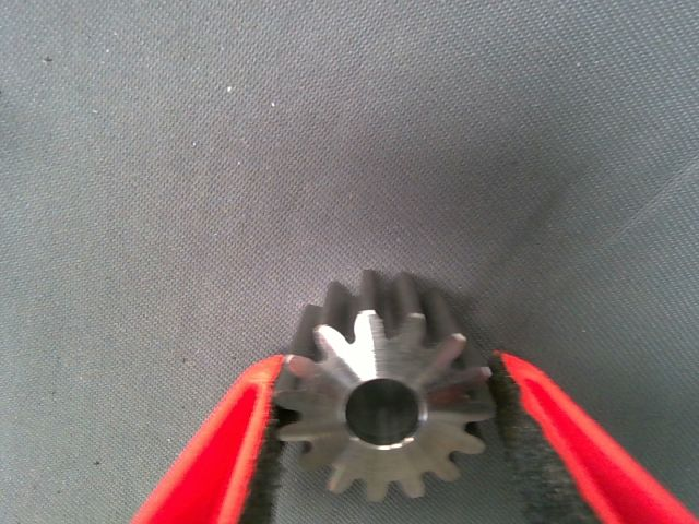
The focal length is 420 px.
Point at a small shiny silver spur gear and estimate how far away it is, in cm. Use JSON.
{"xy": [389, 399], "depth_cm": 7.9}
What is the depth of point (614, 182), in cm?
9.0
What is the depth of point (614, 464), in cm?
6.3
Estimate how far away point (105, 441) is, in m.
0.11
